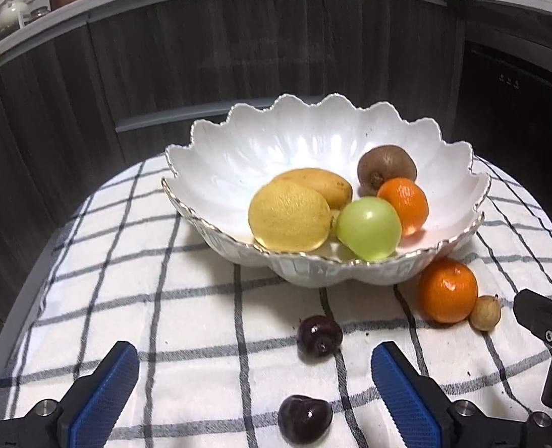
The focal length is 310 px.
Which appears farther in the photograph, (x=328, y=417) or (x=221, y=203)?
(x=221, y=203)

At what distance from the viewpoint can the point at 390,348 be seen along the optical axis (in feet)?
0.310

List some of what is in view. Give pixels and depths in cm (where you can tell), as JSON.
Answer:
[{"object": "dark cherry", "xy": [304, 419], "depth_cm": 12.8}, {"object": "white bowl", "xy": [324, 199]}]

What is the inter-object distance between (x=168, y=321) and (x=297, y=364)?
9.6cm

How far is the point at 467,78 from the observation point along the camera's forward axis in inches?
26.43

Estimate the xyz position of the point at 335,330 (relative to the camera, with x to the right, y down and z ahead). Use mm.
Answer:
(36, 62, 174)

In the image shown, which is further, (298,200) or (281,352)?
(298,200)

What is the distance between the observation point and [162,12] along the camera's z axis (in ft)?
1.968

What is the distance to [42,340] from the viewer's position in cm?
18.1

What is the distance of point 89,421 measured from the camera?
0.178 feet

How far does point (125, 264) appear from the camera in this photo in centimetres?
24.7

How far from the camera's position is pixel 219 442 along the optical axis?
135mm

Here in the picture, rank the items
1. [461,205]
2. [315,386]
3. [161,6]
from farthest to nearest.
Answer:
[161,6] → [461,205] → [315,386]

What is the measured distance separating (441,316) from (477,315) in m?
0.032

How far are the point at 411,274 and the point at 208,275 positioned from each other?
0.491ft

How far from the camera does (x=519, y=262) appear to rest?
0.754ft

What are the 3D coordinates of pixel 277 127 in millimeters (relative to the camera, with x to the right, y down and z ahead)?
(3, -118, 365)

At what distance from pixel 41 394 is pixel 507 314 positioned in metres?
0.357
